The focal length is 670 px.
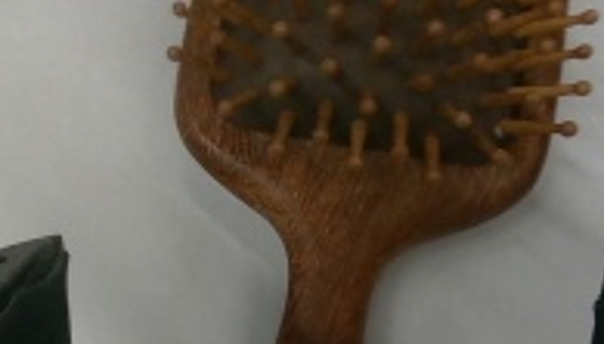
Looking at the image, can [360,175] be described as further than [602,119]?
No

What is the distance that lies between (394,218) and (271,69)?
4.1 cm

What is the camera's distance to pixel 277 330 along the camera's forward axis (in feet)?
0.493

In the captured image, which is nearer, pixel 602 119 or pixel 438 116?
pixel 438 116

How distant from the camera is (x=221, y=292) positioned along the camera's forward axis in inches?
5.99

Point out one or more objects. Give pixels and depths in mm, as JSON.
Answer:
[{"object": "wooden hairbrush", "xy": [351, 178], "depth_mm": 143}]

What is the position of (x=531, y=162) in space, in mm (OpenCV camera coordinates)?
(48, -2, 146)

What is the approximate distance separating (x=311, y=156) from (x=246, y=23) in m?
0.032

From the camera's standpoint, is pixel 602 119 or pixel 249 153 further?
pixel 602 119

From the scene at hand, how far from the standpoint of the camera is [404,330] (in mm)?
152

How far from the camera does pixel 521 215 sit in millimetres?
160

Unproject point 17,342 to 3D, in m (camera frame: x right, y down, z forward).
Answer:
(-0.033, 0.020, 0.075)

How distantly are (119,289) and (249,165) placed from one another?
0.140 feet

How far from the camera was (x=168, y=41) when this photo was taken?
168 millimetres

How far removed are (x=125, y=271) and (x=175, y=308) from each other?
0.048ft

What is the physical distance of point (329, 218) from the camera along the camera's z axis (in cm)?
14.2

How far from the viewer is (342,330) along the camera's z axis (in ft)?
0.446

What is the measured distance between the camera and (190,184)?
159mm
